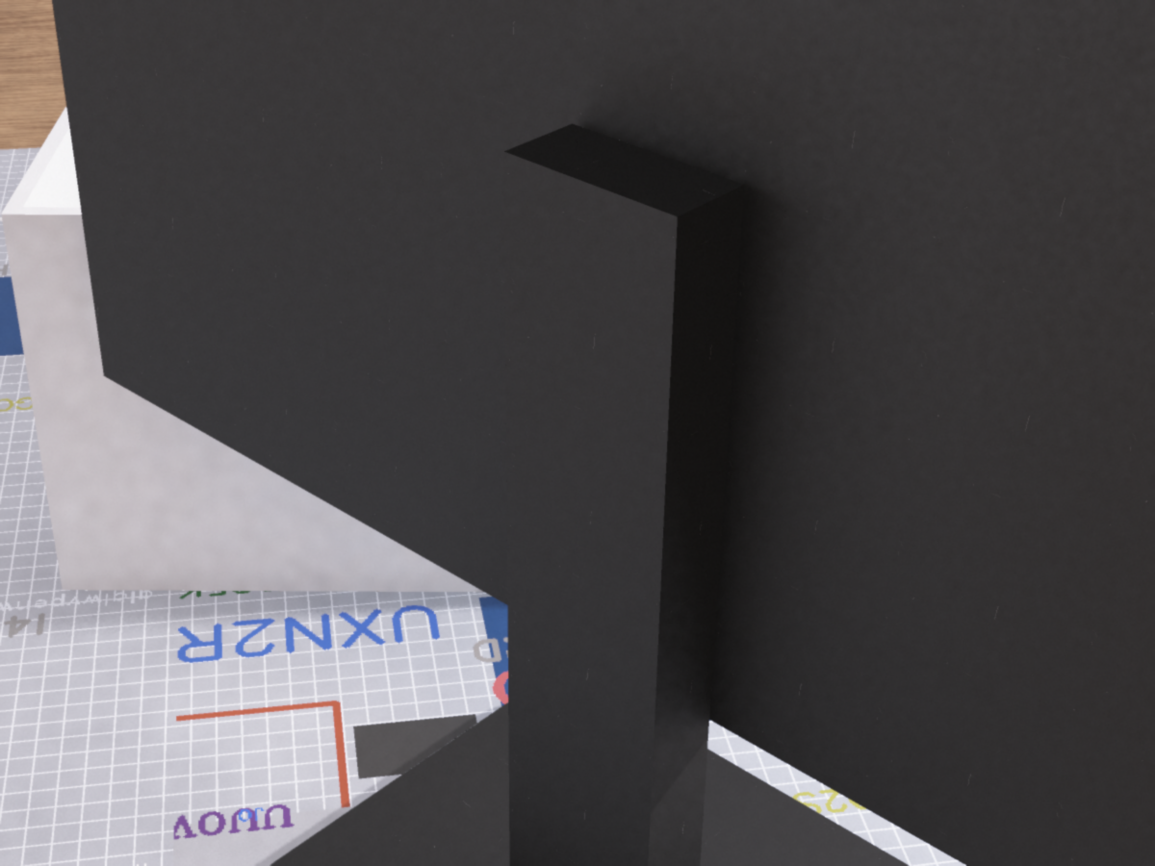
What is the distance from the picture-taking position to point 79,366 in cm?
71.3

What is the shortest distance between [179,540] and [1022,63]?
1.538 ft

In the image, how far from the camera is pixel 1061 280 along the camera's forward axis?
15.46 inches

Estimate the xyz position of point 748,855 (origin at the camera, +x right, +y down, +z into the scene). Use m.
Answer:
(0.058, 0.143, 0.628)

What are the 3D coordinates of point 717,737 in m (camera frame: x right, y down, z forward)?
(0.052, 0.114, 0.695)

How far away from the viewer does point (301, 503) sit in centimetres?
74.7

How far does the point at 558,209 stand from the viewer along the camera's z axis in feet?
1.477

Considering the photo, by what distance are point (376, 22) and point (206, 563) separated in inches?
12.49

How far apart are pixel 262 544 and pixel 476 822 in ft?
0.571

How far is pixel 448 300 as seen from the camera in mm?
535

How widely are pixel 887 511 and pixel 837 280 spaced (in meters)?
0.059

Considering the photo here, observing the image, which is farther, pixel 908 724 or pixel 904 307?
pixel 908 724

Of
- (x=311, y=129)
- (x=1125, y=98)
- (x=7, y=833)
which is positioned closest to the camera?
(x=1125, y=98)

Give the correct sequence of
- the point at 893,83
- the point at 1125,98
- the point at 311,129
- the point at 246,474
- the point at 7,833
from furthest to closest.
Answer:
1. the point at 246,474
2. the point at 7,833
3. the point at 311,129
4. the point at 893,83
5. the point at 1125,98

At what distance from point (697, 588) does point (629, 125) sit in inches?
4.86

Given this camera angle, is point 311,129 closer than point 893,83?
No

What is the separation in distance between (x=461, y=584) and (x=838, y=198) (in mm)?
379

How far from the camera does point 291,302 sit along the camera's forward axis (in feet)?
1.935

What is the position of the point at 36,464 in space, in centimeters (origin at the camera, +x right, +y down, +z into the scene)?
(-24.8, 1.4, 85.0)

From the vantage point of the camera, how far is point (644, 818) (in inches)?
20.57

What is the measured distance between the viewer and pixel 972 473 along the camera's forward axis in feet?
1.408

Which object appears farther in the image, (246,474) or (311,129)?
(246,474)

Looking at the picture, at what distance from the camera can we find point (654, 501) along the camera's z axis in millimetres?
468
